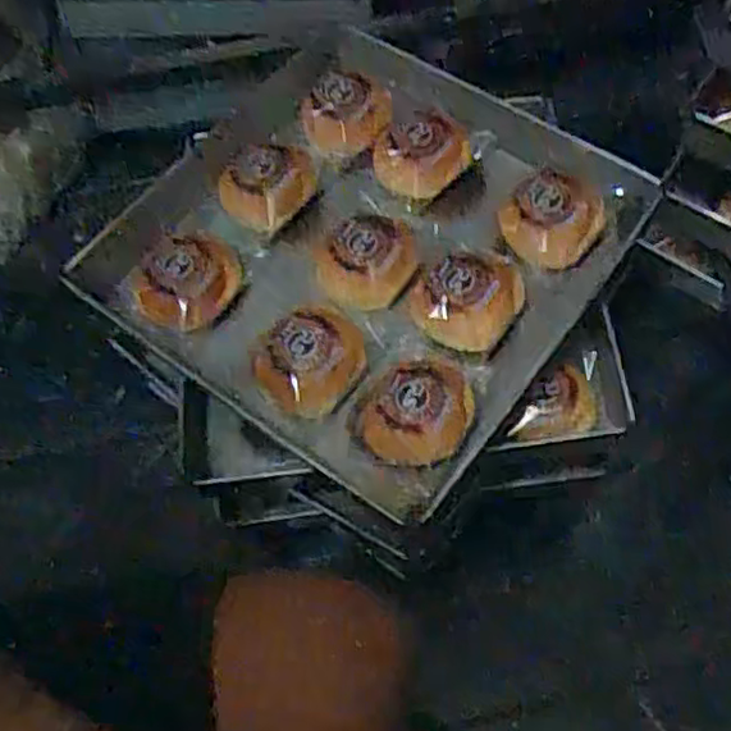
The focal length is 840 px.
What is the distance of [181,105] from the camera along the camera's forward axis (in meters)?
1.118

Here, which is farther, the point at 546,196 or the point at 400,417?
the point at 546,196

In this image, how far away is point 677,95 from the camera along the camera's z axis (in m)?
0.833

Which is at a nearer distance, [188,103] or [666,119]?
[666,119]

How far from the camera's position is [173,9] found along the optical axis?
1100 millimetres

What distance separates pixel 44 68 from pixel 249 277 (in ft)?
1.740

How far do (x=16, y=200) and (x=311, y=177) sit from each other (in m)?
0.520

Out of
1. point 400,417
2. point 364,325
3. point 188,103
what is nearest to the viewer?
point 400,417

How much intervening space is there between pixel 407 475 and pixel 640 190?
0.354 m

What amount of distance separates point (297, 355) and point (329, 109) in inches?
11.79

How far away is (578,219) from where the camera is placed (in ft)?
2.614

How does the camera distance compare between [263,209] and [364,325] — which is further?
[263,209]

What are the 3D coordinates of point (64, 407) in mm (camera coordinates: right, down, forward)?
(-303, 42, 871)

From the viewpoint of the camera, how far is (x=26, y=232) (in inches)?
45.95

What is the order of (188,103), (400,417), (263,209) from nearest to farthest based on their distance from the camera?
(400,417), (263,209), (188,103)

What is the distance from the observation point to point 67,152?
116.9cm

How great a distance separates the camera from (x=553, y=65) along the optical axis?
0.892m

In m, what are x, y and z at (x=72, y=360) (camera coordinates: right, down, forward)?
(-0.293, -0.005, 0.863)

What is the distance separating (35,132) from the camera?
1.183m

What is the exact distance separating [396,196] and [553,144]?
0.556ft

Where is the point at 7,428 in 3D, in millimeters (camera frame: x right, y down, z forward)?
(-368, 64, 892)

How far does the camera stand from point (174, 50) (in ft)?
3.621
